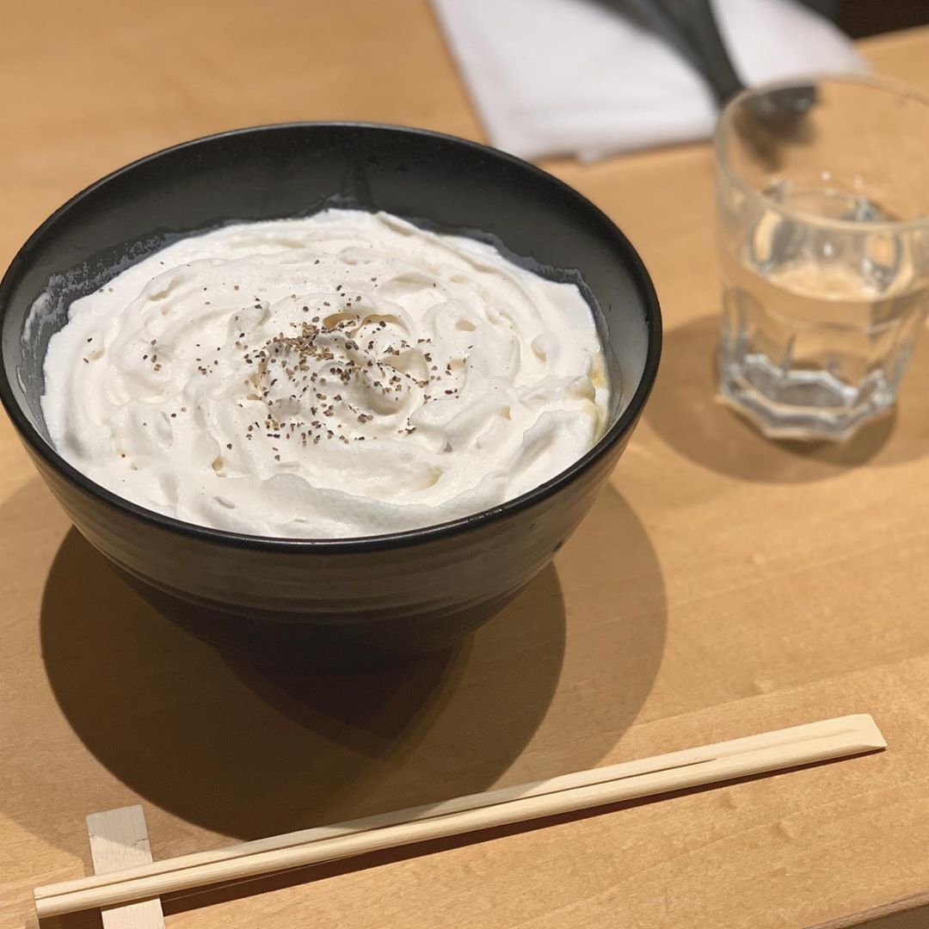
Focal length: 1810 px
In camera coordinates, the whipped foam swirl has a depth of 47.3 centimeters.
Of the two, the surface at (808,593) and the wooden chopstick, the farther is the surface at (808,593).
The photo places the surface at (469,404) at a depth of 46.8 centimeters.
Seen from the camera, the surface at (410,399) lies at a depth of 47.6 centimeters.
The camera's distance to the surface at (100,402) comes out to 47.0 centimeters.
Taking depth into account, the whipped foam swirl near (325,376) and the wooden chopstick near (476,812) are 11.9 centimeters apart.
